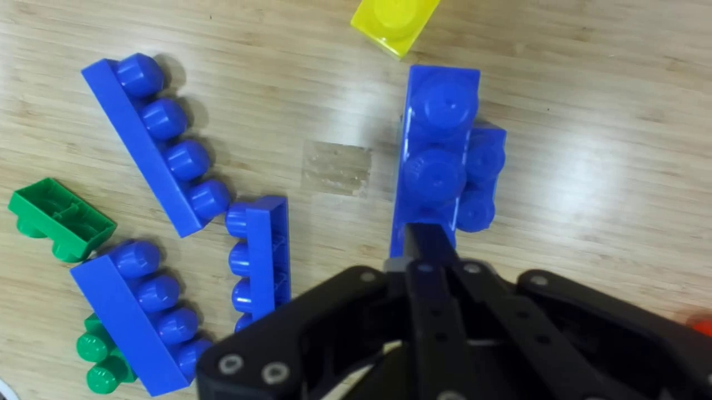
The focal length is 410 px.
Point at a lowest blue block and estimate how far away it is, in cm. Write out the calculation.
Location: (132, 293)
Opposite edges: (112, 338), (178, 298)
Size in pixels = √((178 − 112)² + (338 − 298)²) = 77 px
Physical size ≈ 6.0 cm
Depth = focal length × physical size ÷ size in pixels = 410 × 6.0 ÷ 77 = 31.9 cm
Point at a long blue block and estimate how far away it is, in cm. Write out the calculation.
Location: (256, 220)
Opposite edges: (229, 265), (288, 260)
Size in pixels = √((288 − 229)² + (265 − 260)²) = 59 px
Physical size ≈ 4.5 cm
Depth = focal length × physical size ÷ size in pixels = 410 × 4.5 ÷ 59 = 31.3 cm
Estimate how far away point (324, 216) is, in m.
0.314
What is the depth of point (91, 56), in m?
0.294
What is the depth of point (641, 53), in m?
0.257
